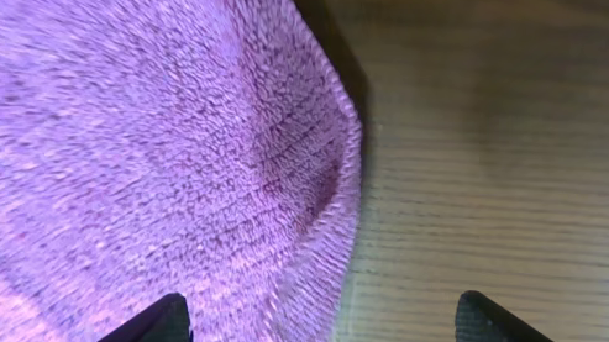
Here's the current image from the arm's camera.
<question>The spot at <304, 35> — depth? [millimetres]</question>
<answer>about 107 mm</answer>
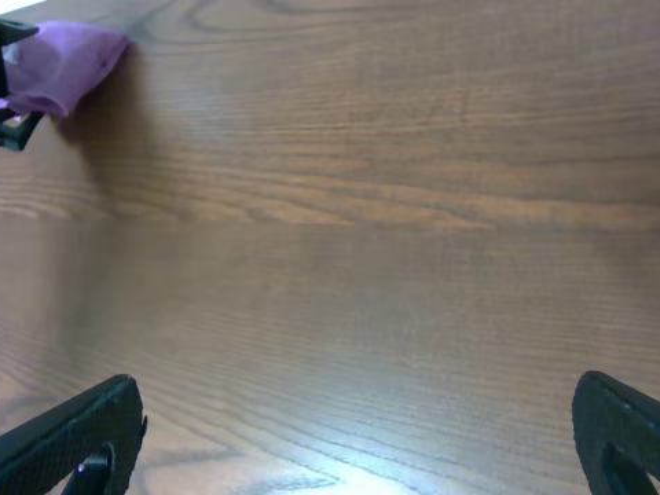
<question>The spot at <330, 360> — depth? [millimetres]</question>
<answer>about 321 mm</answer>
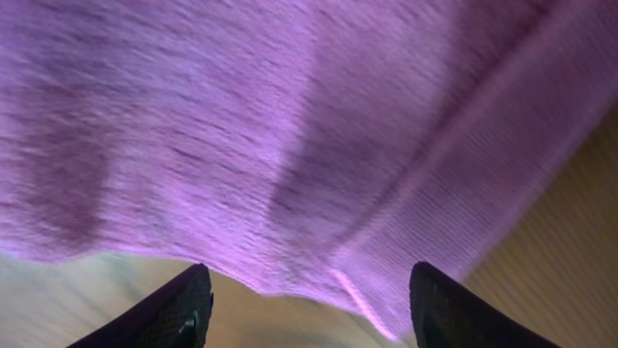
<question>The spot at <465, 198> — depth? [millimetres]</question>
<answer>about 145 mm</answer>
